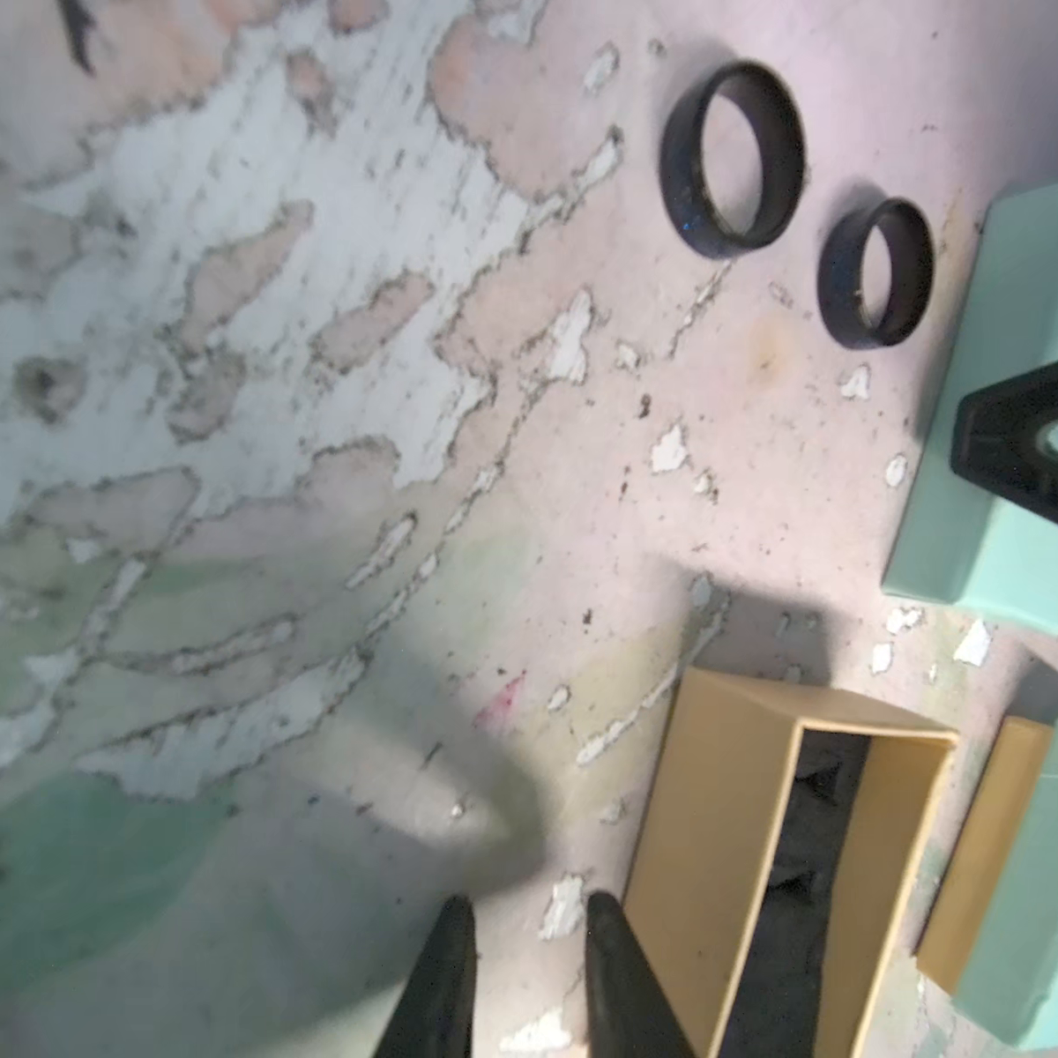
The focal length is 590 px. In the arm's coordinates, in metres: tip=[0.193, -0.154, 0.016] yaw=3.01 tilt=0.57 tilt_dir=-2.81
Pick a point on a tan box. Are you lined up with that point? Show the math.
Tan box: at (692, 824)
Spot straight below the gripper: (517, 886)
Error right in the image ≈ 0.027 m
Error up in the image ≈ 0.009 m
Image right, in the arm's axes = (cos(yaw), sin(yaw)) = (cos(3.01), sin(3.01)) = (-0.991, 0.131)
Image up, in the arm's axes = (-sin(yaw), cos(yaw)) = (-0.131, -0.991)
Move = error right × image right + error up × image up = 0.027 × (-0.991, 0.131) + 0.009 × (-0.131, -0.991) = (-0.028, -0.005) m
New position = tip + move = (0.193, -0.154) + (-0.028, -0.005) = (0.165, -0.159) m
Distance to move = √((-0.028)² + (-0.005)²) = 0.028 m
Lined up (within 0.02 m)? 0.028 ≥ 0.02, so no
